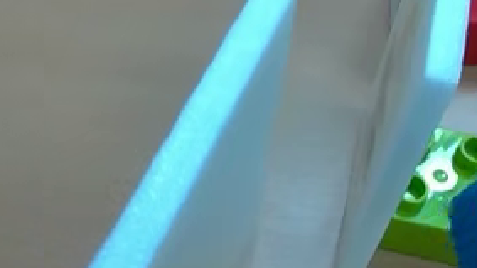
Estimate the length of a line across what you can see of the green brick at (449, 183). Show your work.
Physical size ≈ 3.8 cm
Edges: (417, 255), (471, 135)
Size in the image = sqrt((471 - 417)^2 + (255 - 135)^2) = 132 px
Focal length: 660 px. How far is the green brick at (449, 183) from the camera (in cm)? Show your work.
Depth = focal length * physical size / size in the image = 660 * 3.8 / 132 = 19.0 cm
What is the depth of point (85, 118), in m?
0.213
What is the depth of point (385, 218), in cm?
14.8
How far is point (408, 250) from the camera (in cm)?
19.3
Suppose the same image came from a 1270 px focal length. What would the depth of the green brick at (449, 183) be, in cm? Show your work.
Depth = focal length * physical size / size in the image = 1270 * 3.8 / 132 = 36.6 cm
